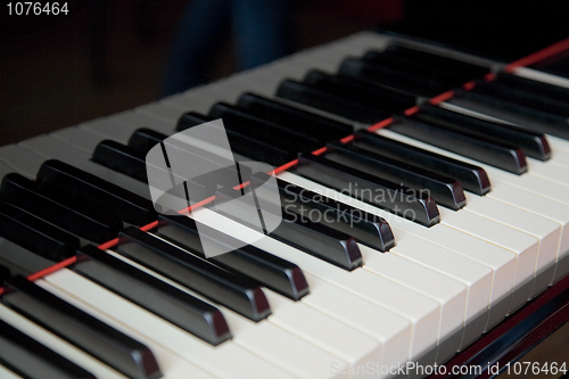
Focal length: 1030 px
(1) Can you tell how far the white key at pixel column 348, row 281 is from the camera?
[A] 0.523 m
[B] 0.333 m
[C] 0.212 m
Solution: A
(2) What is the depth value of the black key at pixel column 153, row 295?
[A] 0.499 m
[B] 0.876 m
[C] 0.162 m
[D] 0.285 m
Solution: A
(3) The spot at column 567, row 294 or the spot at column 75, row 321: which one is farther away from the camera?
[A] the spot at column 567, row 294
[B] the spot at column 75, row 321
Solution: A
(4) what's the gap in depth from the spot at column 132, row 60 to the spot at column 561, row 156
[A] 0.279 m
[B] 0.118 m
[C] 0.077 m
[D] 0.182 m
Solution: B
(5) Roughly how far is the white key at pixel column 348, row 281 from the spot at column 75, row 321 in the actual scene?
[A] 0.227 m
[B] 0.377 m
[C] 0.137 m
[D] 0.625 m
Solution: C
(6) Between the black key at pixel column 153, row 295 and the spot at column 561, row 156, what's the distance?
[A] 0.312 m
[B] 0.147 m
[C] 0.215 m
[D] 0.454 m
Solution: A
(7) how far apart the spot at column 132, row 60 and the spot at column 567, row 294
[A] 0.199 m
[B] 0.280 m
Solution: B
